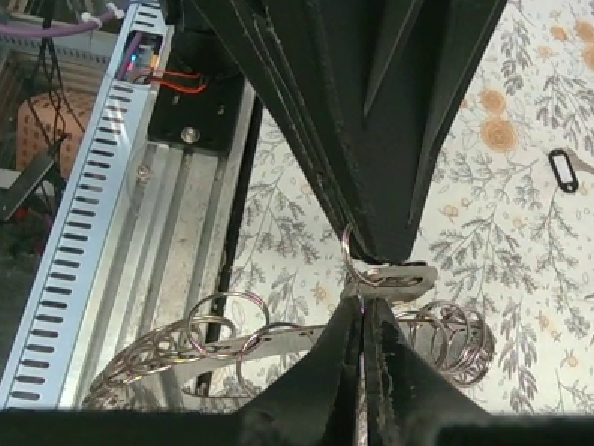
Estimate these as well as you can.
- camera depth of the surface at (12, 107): 51.4 centimetres
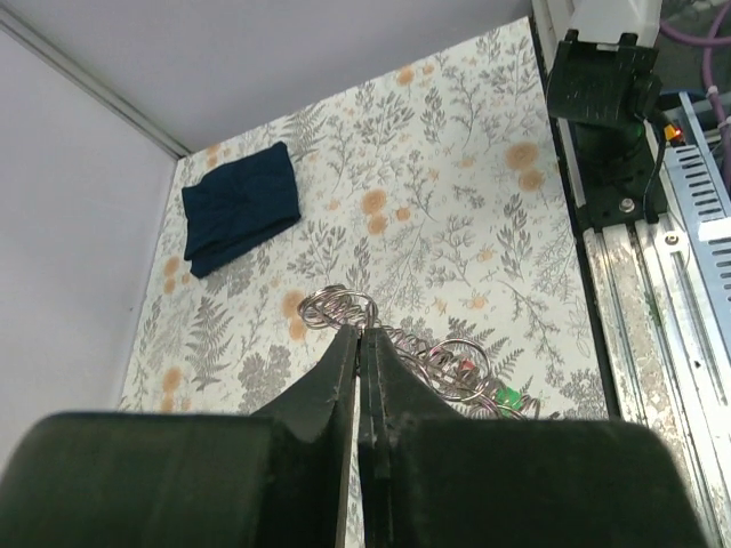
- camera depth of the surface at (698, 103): 46.9 centimetres
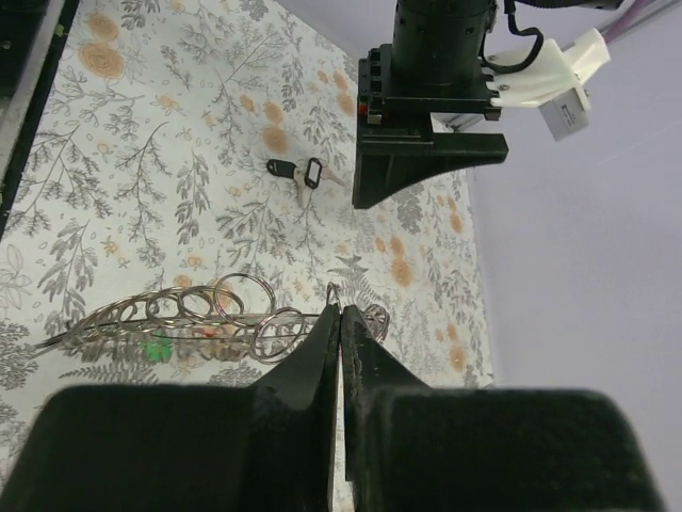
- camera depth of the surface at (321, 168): 57.2 centimetres
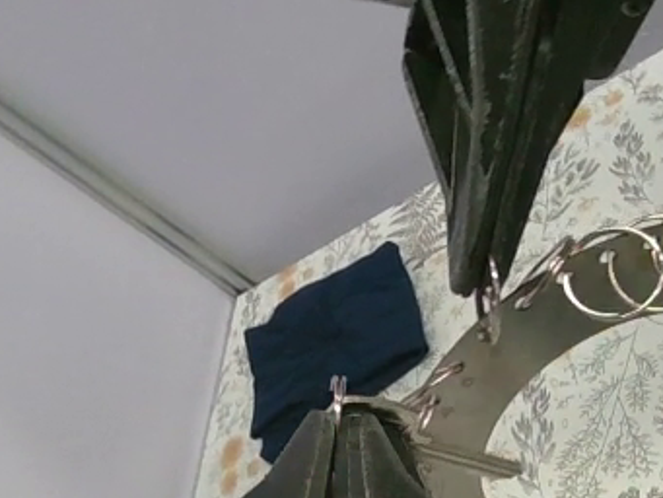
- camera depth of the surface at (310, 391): 75.9 centimetres
